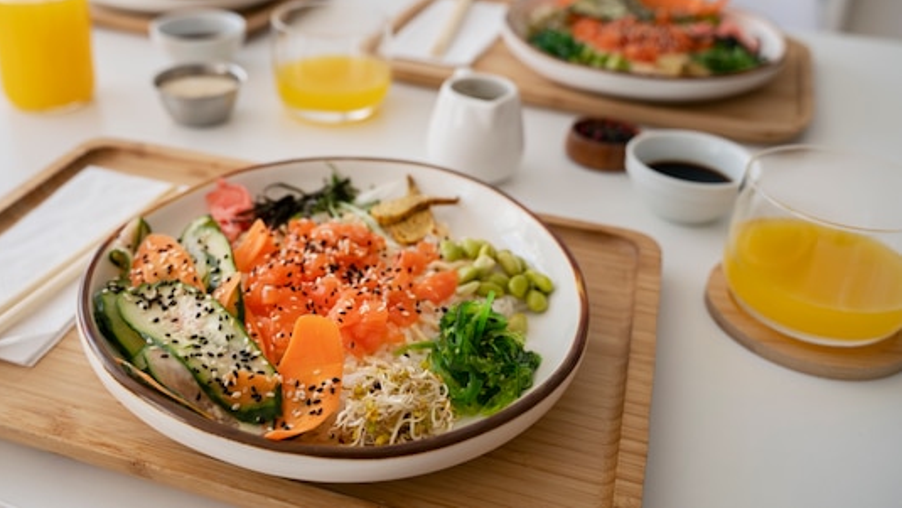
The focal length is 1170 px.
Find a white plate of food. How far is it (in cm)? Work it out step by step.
Pixel: (346, 319)
Edge pixels: (78, 324), (589, 319)
Size in pixels = sqrt((589 - 78)^2 + (324 - 319)^2) = 511 px
True size ≈ 24.7 cm
Distance from the camera = focal length * true size / size in pixels = 1170 * 24.7 / 511 = 56.6 cm
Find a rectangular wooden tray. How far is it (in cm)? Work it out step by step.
Pixel: (714, 115)
Edge pixels: (393, 61), (811, 115)
Size in pixels = sqrt((811 - 393)^2 + (115 - 61)^2) = 421 px
True size ≈ 30.1 cm
Distance from the camera = focal length * true size / size in pixels = 1170 * 30.1 / 421 = 83.7 cm
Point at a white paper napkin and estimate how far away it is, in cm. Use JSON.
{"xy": [26, 264], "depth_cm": 64.7}
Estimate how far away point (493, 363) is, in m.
0.545
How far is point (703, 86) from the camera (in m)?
0.814
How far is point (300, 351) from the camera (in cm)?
54.6
